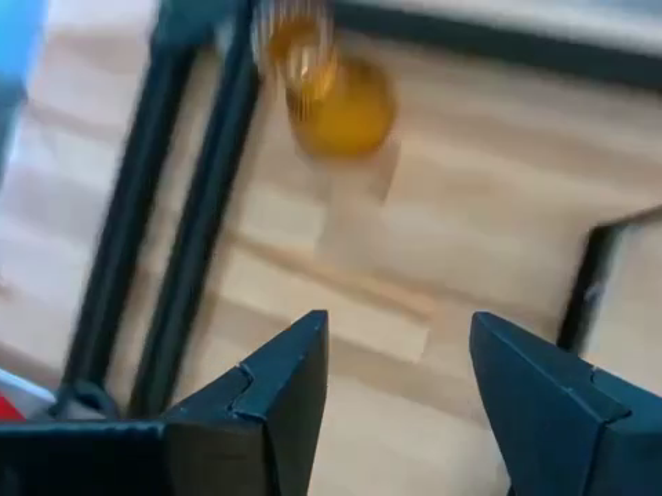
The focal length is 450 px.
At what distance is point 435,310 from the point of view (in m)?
0.266

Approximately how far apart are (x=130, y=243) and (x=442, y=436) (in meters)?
0.238

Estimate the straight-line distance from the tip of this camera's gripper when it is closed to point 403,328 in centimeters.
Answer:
16.7

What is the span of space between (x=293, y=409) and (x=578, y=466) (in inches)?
1.71

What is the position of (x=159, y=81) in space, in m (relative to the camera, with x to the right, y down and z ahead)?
(-0.112, -0.109, 0.300)

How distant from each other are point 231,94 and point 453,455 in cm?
26.1

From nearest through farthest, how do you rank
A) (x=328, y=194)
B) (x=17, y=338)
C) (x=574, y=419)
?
(x=574, y=419)
(x=328, y=194)
(x=17, y=338)

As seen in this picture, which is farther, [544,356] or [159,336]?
[159,336]

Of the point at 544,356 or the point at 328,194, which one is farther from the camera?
the point at 328,194

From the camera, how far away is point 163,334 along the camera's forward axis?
0.980 ft

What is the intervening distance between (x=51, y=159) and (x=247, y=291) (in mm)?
183

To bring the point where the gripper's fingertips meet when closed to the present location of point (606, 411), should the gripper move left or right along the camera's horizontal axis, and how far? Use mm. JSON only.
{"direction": "right", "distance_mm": 20}

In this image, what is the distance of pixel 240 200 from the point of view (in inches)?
11.93

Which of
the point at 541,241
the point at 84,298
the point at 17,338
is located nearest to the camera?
the point at 541,241

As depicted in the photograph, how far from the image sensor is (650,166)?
9.30 inches

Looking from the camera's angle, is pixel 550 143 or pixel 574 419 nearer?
pixel 574 419

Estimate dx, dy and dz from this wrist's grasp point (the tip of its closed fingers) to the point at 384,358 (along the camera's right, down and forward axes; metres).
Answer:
(0.016, 0.048, 0.165)

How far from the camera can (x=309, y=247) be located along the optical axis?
289mm

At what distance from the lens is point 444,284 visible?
0.265 m

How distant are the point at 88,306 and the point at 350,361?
179mm

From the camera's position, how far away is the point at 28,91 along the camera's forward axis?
35.1cm

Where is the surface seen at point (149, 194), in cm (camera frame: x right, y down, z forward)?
(-12.3, -3.6, 31.2)

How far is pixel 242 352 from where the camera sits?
30.0cm

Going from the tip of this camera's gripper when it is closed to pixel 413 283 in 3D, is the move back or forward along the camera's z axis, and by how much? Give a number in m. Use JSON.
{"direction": "forward", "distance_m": 0.162}

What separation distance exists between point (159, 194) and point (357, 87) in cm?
15.5

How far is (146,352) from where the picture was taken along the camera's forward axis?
29.7cm

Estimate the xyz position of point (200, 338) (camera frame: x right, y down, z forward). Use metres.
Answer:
(-0.088, 0.061, 0.308)
